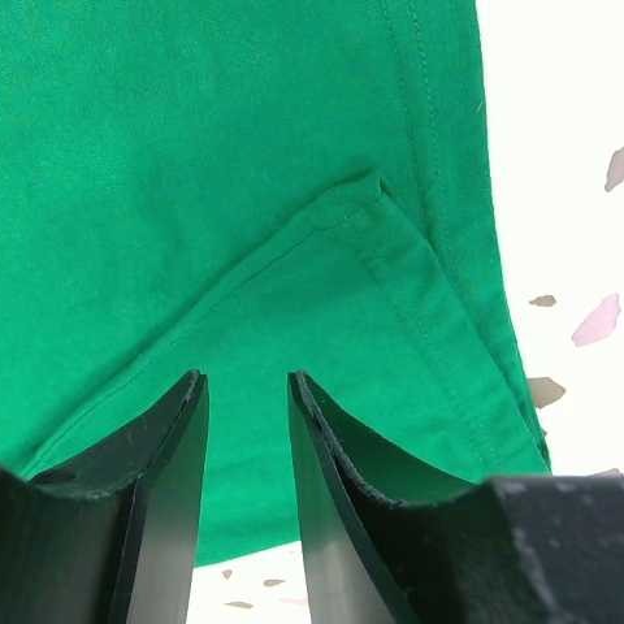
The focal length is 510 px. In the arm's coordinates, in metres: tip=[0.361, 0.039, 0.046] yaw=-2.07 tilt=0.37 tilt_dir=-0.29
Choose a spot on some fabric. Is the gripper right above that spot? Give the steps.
Fabric: pixel (91, 200)
Going straight down, the gripper lands at: (255, 320)
Gap right in the image ≈ -0.052 m
Gap up in the image ≈ 0.042 m
Image right, in the arm's axes = (cos(yaw), sin(yaw)) = (cos(-2.07), sin(-2.07)) = (-0.479, -0.878)
Image up, in the arm's axes = (-sin(yaw), cos(yaw)) = (0.878, -0.479)
Move = gap right × image right + gap up × image up = -0.052 × (-0.479, -0.878) + 0.042 × (0.878, -0.479) = (0.062, 0.026) m
Goal = tip + move = (0.361, 0.039) + (0.062, 0.026) = (0.423, 0.065) m
Length of the move = √(0.062² + 0.026²) = 0.067 m
Lined up (within 0.02 m)? 0.067 ≥ 0.02, so no
